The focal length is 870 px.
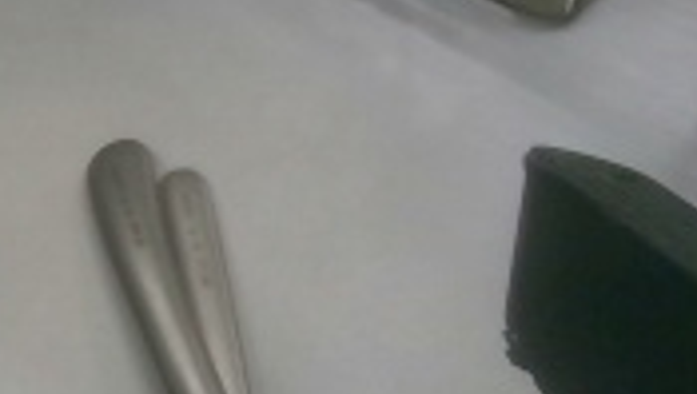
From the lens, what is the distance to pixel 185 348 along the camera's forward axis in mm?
193

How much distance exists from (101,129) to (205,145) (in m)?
0.03

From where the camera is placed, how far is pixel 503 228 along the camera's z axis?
0.23 metres

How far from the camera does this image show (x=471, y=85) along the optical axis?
0.25 metres

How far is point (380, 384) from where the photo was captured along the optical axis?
7.75 inches

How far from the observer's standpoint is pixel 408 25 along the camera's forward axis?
268 millimetres

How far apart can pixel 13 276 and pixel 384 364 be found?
0.09 m

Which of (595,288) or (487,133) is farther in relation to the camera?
(487,133)

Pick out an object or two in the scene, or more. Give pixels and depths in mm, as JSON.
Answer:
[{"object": "metal utensil", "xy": [193, 300], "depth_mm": 201}]

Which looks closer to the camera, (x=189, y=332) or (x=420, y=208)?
(x=189, y=332)

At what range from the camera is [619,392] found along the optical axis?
0.09m

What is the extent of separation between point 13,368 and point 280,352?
0.06m

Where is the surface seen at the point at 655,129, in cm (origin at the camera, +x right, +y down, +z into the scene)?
(7.8, -1.8, 24.8)

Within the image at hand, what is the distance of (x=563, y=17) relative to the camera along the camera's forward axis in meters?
0.27

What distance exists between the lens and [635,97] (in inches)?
10.01

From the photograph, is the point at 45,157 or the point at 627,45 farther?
the point at 627,45

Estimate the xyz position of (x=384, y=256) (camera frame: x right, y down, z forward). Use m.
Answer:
(0.008, 0.014, 0.217)

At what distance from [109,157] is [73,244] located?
26 mm
